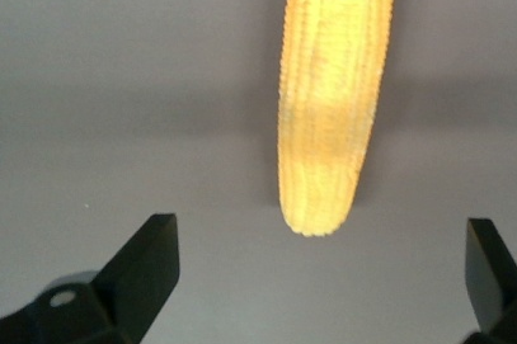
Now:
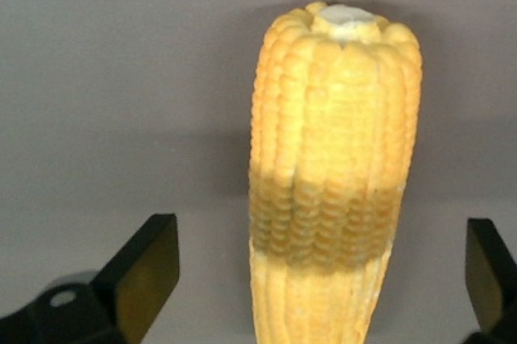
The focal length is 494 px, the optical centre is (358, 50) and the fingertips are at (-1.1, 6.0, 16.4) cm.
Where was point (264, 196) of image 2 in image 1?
[292, 72]
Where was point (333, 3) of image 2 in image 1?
out of view
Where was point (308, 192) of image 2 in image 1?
[321, 65]
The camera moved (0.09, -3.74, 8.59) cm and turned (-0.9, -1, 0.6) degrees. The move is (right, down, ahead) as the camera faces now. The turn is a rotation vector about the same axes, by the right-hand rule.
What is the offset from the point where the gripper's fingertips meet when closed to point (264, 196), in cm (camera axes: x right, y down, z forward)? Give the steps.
Match in image 1: (292, 72)
Lens distortion: small
With the camera's turn undone = (292, 72) rotated by (0.9, 1, -0.6) degrees = (301, 65)
Parallax in y = 65 - 196 = -131 px
Pixels from centre = 65 - 50 = 15 px
Depth = (focal length * move down - pixels from centre * move ahead) / parallax = (494 * (-3.74) - 15 * 8.59) / (-131) = (-1847.56 - 128.85) / (-131) = -1976.41 / (-131) = 15.1 cm
Right of the camera = (x - centre x) * depth / focal length = (264 - 358) * 15.1 / 494 = -2.9 cm
Down from the camera = (y - centre y) * depth / focal length = (196 - 50) * 15.1 / 494 = 4.5 cm
From the fingertips = (right, down, depth) - fingertips = (-2.9, 4.5, 15.1) - (-1.1, 6.0, 16.4) = (-1.8, -1.5, -1.3) cm
Is that point where the fingertips would close? maybe
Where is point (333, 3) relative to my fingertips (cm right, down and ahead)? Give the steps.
Match in image 1: out of view, so can't triangulate
Depth: about 16.7 cm
Right of the camera = (x - centre x) * depth / focal length = (333 - 358) * 16.7 / 494 = -0.8 cm
Down from the camera = (y - centre y) * depth / focal length = (3 - 50) * 16.7 / 494 = -1.6 cm
From the fingertips = (right, down, depth) - fingertips = (-0.8, -1.6, 16.7) - (-1.1, 6.0, 16.4) = (0.3, -7.6, 0.3) cm
Is that point where the fingertips would close? no
